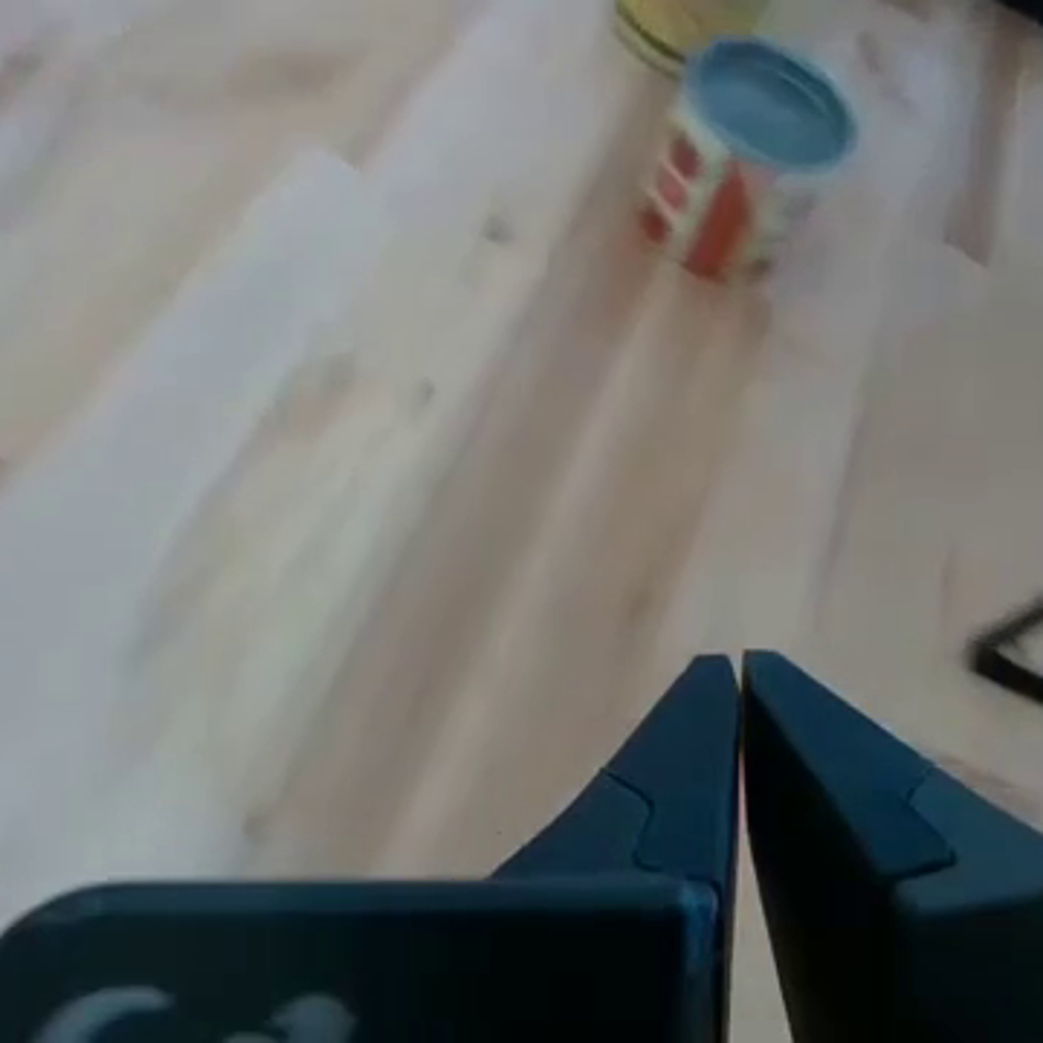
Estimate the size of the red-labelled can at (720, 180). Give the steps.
Actual size ≈ 8.2 cm
Edges: (670, 257), (802, 59)
Size in the image = √((802 − 670)² + (257 − 59)²) = 238 px
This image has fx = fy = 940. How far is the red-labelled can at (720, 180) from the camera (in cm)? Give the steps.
Depth = focal length × actual size / size in the image = 940 × 8.2 / 238 = 32.4 cm
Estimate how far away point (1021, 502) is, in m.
0.352
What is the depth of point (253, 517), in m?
0.257
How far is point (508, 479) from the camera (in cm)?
28.8
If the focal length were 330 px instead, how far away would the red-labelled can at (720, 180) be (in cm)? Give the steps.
Depth = focal length × actual size / size in the image = 330 × 8.2 / 238 = 11.4 cm
